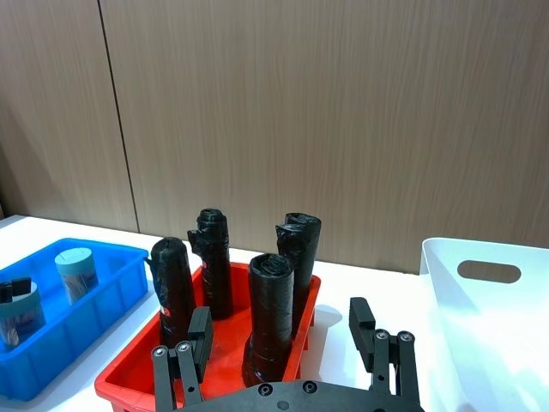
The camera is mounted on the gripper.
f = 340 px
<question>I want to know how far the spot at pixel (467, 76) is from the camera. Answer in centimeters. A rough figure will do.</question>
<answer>46 centimeters</answer>
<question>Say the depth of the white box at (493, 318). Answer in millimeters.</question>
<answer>476 millimeters</answer>
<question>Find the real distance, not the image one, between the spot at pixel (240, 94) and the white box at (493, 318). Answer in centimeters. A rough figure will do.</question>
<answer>52 centimeters</answer>
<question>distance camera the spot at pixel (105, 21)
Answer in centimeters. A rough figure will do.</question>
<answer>61 centimeters</answer>
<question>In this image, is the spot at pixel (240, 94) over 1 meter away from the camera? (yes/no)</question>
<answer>No</answer>
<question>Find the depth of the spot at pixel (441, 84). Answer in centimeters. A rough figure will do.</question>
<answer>48 centimeters</answer>
